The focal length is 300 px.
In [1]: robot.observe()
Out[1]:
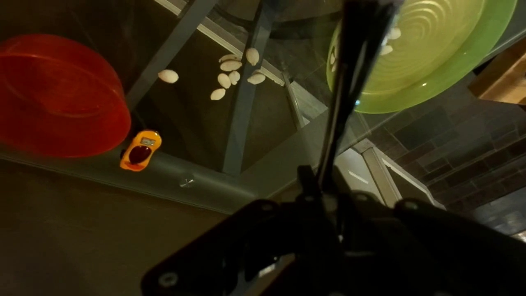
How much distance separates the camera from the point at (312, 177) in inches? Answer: 6.0
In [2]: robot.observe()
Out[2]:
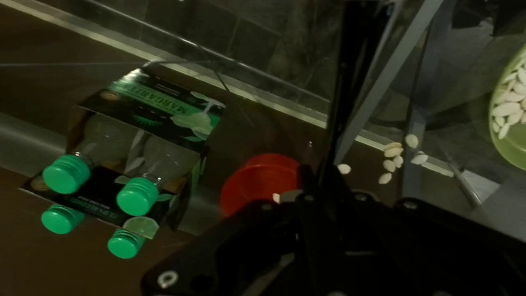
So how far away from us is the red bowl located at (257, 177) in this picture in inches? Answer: 15.5
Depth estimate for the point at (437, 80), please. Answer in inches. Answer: 12.8
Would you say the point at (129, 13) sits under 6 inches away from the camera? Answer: No.
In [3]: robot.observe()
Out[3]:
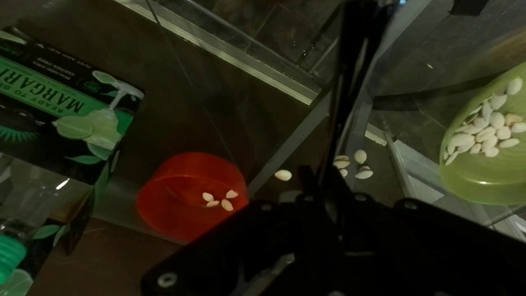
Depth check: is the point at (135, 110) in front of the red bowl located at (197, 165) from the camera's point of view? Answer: Yes.
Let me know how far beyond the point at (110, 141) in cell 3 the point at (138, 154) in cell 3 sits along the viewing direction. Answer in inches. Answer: 4.6
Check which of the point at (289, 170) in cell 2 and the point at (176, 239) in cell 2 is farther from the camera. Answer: point at (176, 239) in cell 2
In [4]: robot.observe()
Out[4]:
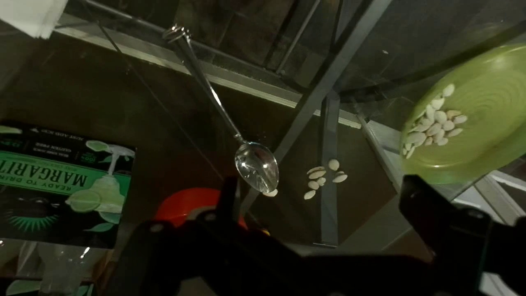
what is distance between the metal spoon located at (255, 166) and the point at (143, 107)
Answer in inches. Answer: 5.3
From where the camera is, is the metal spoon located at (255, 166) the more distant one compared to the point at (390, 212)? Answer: No.
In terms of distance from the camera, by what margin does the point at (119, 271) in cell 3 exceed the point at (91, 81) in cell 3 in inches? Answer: 7.4
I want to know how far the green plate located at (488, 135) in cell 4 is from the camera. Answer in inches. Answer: 14.1
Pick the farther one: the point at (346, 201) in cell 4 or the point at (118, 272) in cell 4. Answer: point at (346, 201) in cell 4
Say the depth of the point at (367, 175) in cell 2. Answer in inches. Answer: 15.3
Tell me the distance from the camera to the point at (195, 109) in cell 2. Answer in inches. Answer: 12.6
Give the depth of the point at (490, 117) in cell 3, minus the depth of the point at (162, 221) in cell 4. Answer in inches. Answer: 6.3
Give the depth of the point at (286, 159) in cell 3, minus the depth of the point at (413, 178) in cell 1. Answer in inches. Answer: -75.0
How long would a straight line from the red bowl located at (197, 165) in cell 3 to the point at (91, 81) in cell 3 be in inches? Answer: 4.5
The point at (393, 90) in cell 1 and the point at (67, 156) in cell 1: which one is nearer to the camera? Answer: point at (67, 156) in cell 1
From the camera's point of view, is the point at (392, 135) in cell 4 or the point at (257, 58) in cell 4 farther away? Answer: point at (392, 135) in cell 4
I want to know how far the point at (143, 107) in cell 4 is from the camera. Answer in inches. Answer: 11.2
